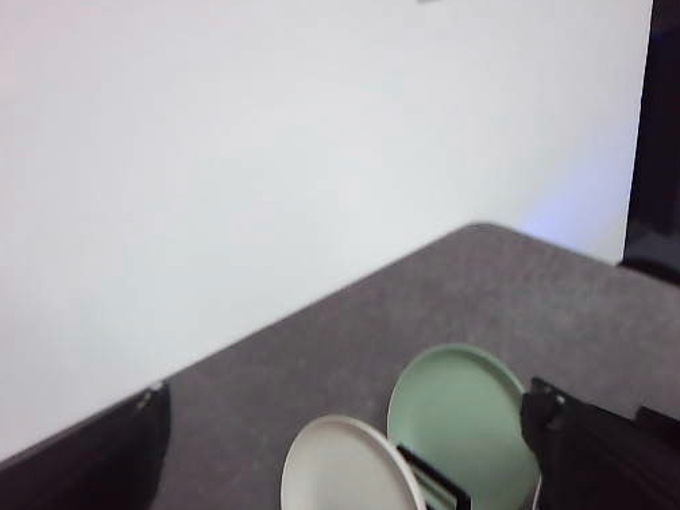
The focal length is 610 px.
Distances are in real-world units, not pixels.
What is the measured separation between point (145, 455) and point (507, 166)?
4.276ft

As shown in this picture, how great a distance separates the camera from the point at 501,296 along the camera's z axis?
1053 millimetres

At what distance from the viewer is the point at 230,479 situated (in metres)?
0.775

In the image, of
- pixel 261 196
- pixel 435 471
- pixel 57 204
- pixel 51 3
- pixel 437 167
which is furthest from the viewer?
pixel 437 167

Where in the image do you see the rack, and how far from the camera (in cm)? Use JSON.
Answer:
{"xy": [440, 499], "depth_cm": 66.8}

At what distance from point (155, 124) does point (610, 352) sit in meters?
0.720

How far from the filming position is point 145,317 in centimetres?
91.1

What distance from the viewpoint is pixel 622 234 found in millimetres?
1787

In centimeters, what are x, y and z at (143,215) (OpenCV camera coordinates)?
(-27.1, -5.5, 85.4)

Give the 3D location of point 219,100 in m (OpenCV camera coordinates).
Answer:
(-0.168, -0.214, 0.864)

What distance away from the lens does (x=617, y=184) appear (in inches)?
65.44

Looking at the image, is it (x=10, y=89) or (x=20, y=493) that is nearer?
(x=20, y=493)

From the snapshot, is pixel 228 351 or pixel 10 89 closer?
pixel 10 89

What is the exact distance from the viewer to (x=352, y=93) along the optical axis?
100.3 centimetres

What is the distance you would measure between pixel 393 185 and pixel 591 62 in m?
0.606

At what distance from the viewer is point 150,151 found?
83.0 cm

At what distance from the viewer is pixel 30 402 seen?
0.848 m

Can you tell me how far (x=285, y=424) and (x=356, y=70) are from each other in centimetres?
56.0
